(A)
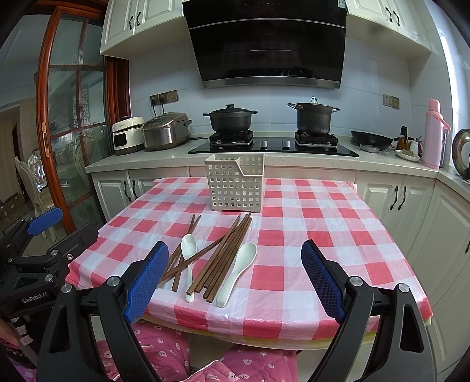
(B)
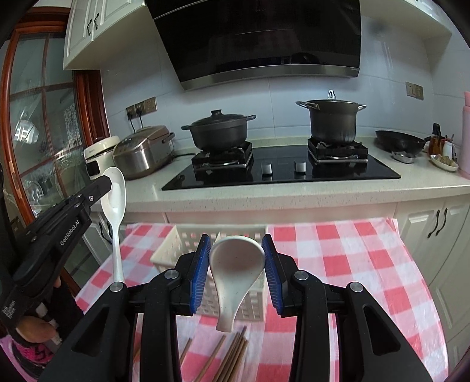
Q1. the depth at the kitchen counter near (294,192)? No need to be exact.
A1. 44 cm.

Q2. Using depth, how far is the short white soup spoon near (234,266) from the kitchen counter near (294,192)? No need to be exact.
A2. 36 cm.

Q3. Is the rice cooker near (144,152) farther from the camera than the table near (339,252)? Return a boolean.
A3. True

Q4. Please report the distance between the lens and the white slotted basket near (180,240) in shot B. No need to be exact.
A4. 28 cm.

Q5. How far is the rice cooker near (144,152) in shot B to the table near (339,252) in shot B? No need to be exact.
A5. 81 cm.

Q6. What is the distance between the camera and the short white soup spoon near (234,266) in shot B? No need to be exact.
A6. 11 cm.

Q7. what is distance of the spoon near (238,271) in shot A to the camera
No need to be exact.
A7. 30 cm.

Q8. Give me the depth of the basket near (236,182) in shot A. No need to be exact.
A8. 47 cm.

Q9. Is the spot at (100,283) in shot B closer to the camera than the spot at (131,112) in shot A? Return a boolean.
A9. True

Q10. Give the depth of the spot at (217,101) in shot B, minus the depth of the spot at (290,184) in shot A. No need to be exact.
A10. 25 cm.

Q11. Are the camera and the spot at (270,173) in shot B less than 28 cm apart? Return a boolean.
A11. False

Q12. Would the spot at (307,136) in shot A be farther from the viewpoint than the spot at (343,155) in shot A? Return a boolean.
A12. True

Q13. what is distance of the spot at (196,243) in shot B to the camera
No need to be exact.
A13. 28 cm.

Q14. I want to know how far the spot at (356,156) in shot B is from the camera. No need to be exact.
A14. 56 cm.

